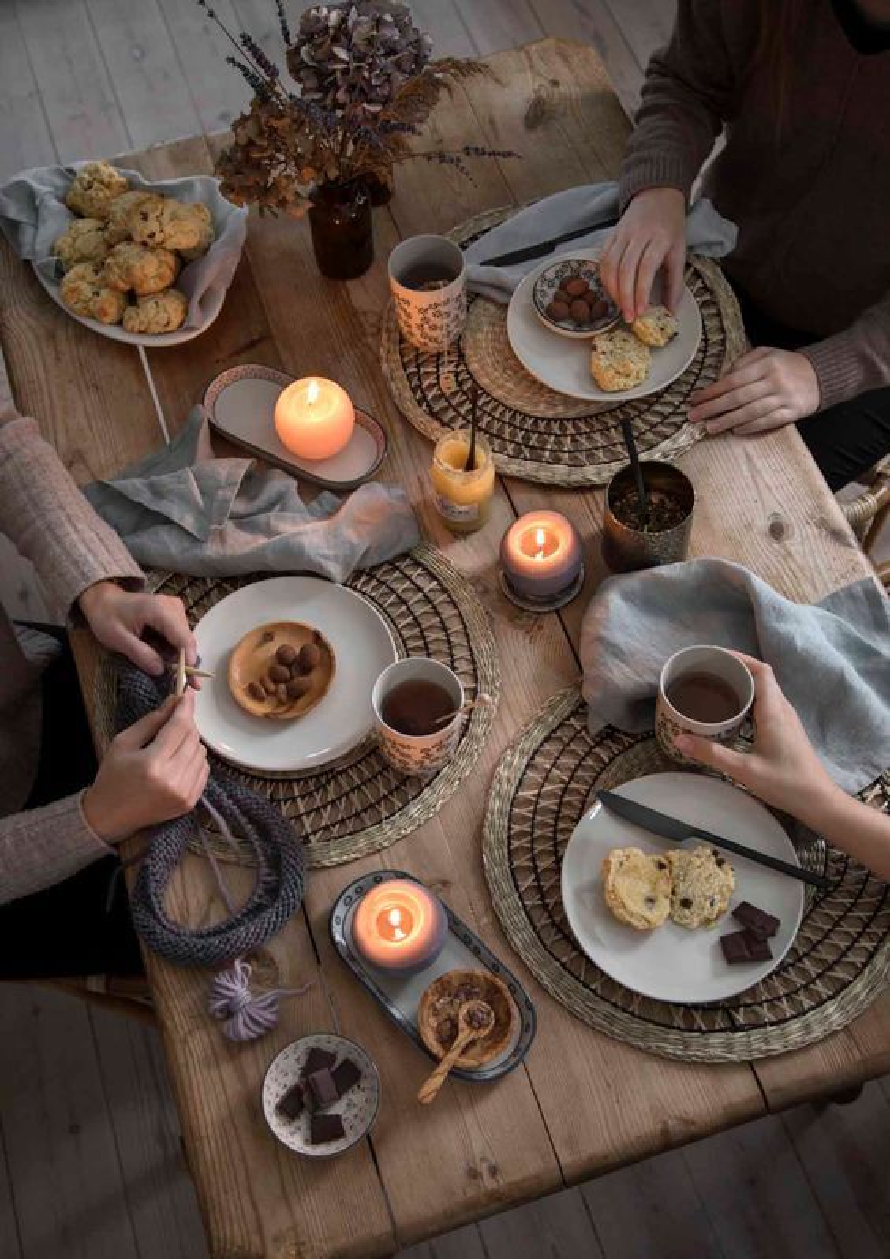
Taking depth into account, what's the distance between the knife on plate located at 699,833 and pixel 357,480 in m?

0.50 metres

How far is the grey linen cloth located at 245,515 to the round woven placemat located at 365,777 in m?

0.30 metres

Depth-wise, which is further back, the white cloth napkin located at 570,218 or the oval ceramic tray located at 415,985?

the white cloth napkin

